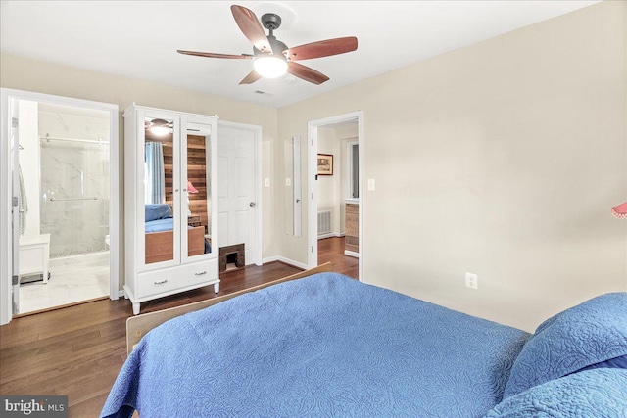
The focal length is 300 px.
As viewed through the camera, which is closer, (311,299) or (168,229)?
(311,299)

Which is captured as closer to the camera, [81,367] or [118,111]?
[81,367]

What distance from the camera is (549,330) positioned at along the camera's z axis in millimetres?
941

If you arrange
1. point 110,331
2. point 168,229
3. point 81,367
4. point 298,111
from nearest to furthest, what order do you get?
1. point 81,367
2. point 110,331
3. point 168,229
4. point 298,111

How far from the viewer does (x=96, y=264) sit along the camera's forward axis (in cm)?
462

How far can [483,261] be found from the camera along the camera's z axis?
2.49m

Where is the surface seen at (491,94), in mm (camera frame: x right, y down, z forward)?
(1434, -924, 2391)

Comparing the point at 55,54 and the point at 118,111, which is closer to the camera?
the point at 55,54

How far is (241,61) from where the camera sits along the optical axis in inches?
111

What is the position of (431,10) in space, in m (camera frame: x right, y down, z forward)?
(0.80, -1.35, 2.01)

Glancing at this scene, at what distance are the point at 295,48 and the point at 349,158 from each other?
4566mm

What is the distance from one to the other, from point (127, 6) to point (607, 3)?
10.2ft

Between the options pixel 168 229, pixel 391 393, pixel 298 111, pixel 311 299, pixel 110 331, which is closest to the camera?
pixel 391 393

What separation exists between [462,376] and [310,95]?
3631 millimetres

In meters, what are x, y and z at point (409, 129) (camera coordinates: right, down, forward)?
(0.95, -0.79, 2.95)

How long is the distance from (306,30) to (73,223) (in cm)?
493

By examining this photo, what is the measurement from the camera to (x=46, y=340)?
238cm

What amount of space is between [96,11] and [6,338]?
2635mm

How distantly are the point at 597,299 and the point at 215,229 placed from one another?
3.18 m

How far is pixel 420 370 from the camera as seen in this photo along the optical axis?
40.0 inches

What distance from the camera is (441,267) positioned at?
274cm

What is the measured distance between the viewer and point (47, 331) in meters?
2.52

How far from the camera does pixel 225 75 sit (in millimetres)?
3201
